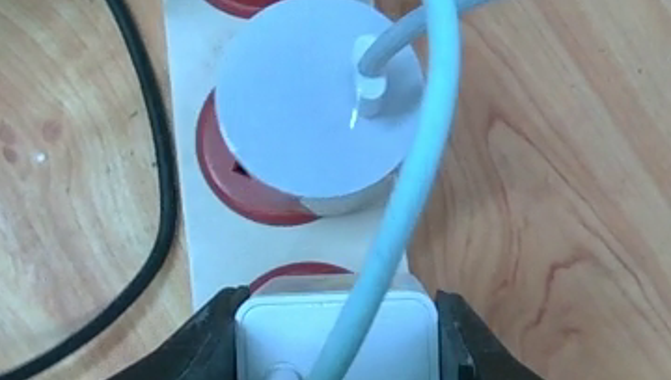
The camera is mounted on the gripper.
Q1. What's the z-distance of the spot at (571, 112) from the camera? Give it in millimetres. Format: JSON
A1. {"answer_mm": 203}

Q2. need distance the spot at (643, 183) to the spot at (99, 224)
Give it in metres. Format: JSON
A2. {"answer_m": 0.136}

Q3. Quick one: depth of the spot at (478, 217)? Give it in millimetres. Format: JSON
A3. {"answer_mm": 199}

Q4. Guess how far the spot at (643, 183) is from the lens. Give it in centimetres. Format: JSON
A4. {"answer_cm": 20.1}

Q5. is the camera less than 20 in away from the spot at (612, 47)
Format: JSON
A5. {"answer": true}

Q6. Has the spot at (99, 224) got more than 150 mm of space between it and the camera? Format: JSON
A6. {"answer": true}

